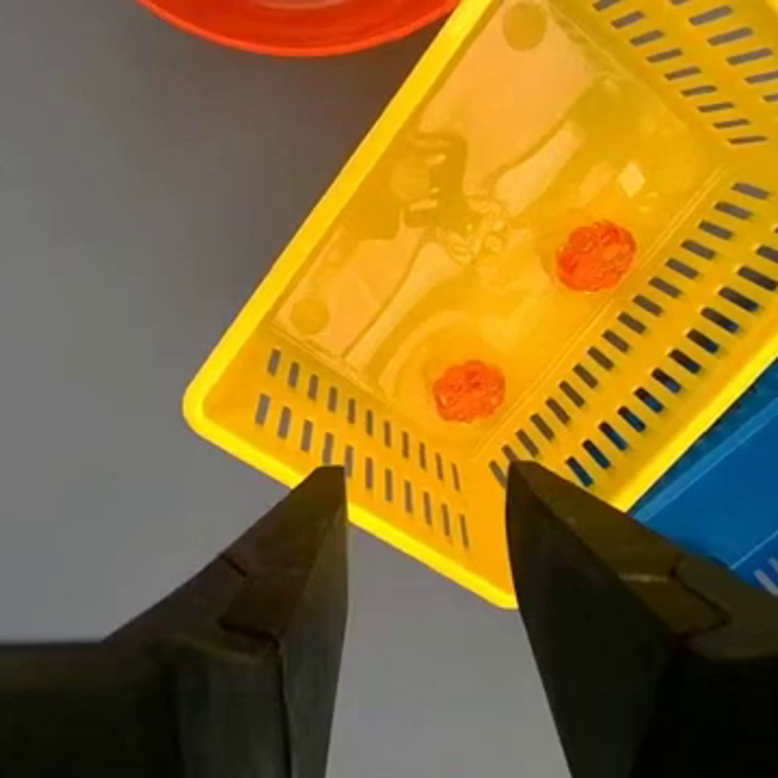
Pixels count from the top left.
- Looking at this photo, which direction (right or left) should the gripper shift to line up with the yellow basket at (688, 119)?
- Right
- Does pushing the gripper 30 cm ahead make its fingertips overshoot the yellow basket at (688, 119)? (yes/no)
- Yes
